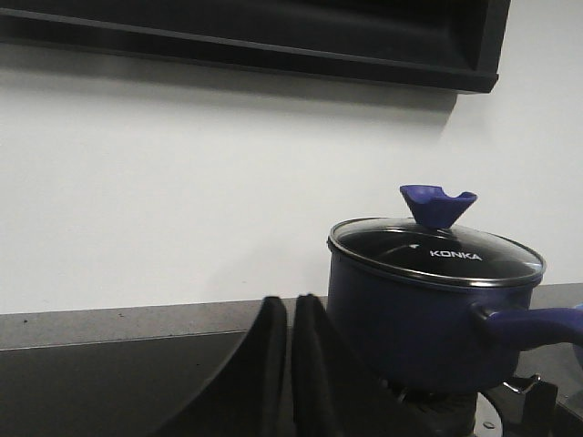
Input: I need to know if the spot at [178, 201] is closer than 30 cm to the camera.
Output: No
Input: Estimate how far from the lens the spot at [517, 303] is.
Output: 31.8 cm
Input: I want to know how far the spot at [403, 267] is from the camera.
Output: 31.6 cm
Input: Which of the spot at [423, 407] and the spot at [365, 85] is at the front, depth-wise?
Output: The spot at [423, 407]
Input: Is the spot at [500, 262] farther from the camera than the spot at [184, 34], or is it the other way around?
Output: The spot at [184, 34]
